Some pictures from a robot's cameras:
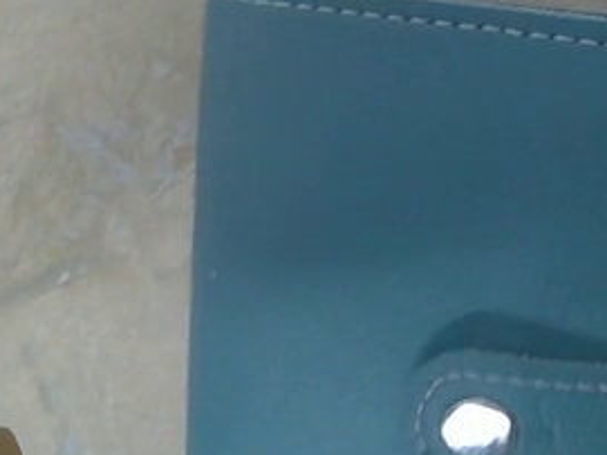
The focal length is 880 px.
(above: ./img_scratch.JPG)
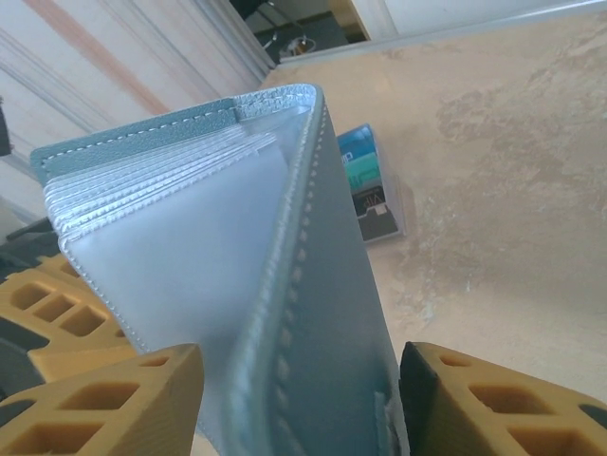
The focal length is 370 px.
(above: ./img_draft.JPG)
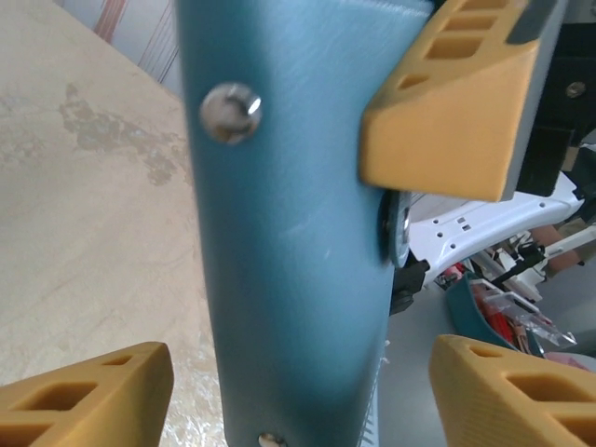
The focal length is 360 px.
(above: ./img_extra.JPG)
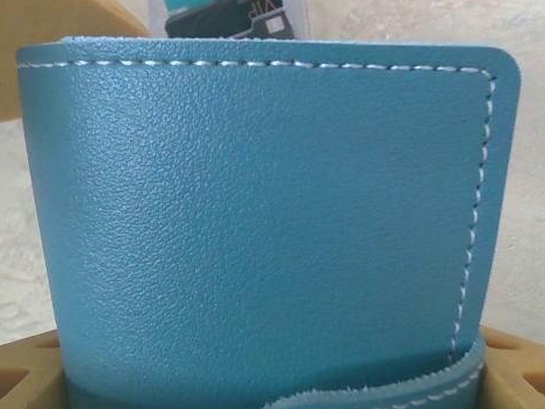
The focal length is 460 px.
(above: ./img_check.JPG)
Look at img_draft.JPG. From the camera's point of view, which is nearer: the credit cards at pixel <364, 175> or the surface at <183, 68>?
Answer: credit cards at pixel <364, 175>
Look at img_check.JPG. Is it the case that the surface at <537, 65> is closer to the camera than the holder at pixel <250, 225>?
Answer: no
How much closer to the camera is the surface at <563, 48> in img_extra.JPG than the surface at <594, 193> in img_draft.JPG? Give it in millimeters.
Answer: 212
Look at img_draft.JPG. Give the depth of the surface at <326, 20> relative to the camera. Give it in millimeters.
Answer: 2656
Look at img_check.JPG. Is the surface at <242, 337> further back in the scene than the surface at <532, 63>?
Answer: no
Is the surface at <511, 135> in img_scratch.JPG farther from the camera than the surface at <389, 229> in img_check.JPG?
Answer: yes
